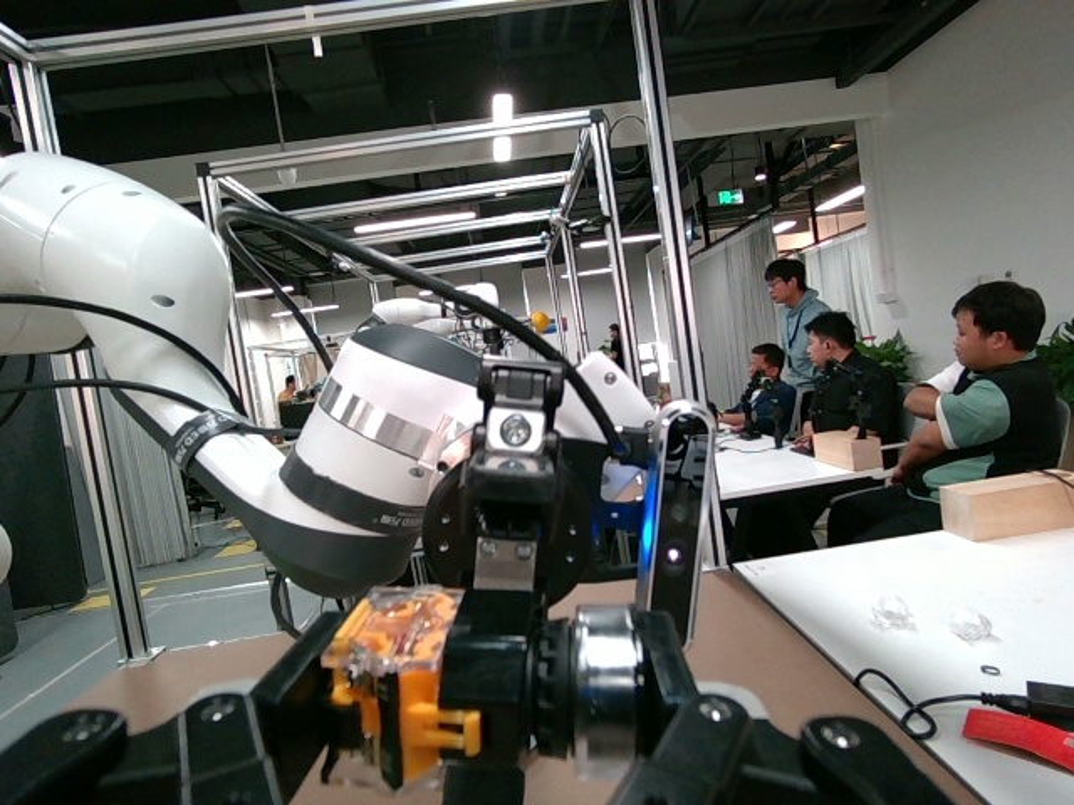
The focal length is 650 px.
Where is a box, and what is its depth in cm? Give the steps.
Position in the image: (1031, 502)
Edges: (1004, 476), (1012, 534)
Span in the image = sqrt((1012 - 1004)^2 + (534 - 476)^2) = 59 px
Actual span: about 11.1 cm
Distance = focal length * actual span / span in the image = 650 * 11.1 / 59 = 122.3 cm
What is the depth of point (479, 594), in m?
0.144
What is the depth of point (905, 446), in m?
2.196
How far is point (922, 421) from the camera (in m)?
2.217
